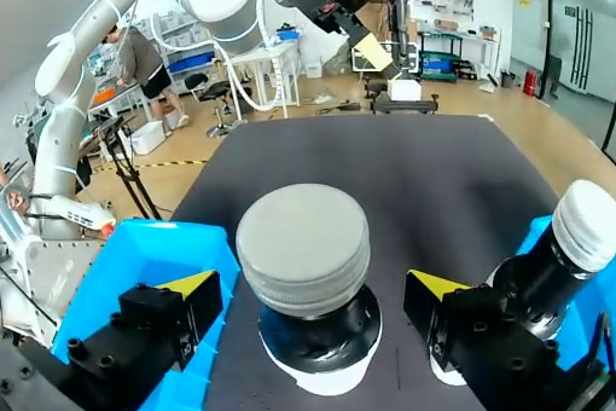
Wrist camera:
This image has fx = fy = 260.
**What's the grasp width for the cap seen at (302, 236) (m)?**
0.037 m.

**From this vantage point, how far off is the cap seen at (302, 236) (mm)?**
71 mm.

